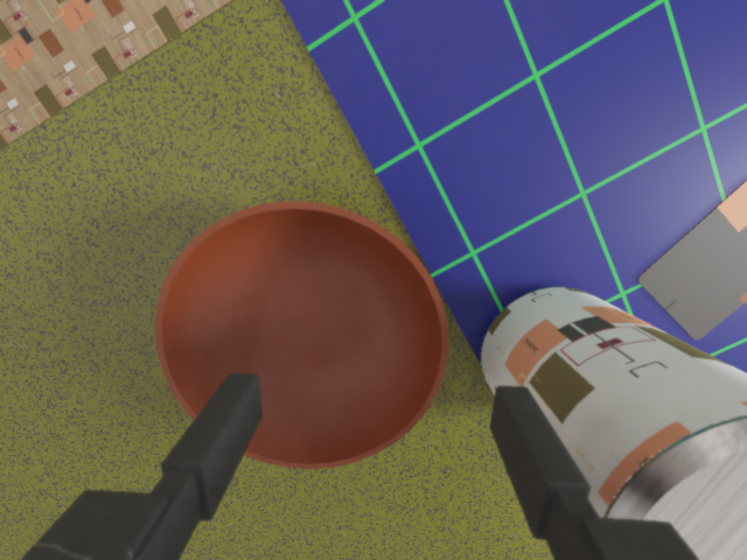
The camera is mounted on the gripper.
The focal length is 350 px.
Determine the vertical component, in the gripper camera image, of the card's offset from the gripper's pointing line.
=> 1.7 centimetres up.
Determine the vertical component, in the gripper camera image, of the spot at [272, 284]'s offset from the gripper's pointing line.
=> 0.9 centimetres up.
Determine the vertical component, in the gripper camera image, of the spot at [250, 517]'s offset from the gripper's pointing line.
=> 15.0 centimetres down.
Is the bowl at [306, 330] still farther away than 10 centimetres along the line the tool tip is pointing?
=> No.
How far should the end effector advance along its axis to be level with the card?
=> 9.1 centimetres.
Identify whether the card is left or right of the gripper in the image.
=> Right.
